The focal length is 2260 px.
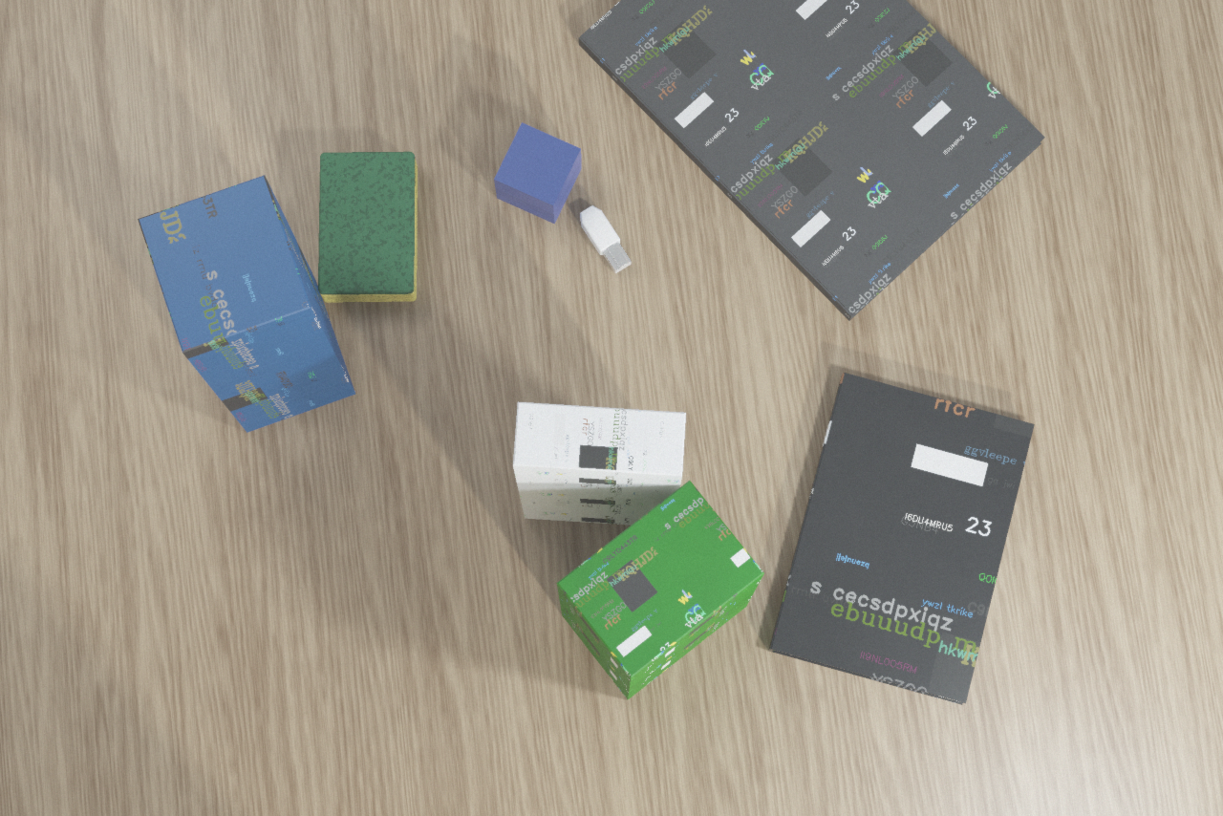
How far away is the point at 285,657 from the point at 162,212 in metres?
0.307

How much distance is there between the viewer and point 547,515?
135.7 cm

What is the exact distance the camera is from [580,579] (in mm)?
1208

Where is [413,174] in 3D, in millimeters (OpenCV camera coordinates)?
(-122, -144, 1392)

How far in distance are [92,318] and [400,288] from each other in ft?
0.639

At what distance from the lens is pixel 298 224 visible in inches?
55.57

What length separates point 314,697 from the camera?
4.437 ft

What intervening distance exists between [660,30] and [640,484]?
341 millimetres

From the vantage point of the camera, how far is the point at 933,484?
1365 millimetres

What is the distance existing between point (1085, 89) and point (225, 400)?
573mm

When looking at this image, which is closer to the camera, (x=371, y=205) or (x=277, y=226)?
(x=277, y=226)

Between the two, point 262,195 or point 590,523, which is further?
point 590,523

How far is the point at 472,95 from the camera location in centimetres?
142.9

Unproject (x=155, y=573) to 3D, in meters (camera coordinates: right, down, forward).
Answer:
(-0.275, 0.100, 1.367)

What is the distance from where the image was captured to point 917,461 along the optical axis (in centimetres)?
136.8

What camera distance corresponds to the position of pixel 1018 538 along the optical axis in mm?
1373

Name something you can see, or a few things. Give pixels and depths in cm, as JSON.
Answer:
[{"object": "book", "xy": [821, 123], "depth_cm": 141.2}, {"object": "box", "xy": [658, 590], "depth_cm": 120.7}]
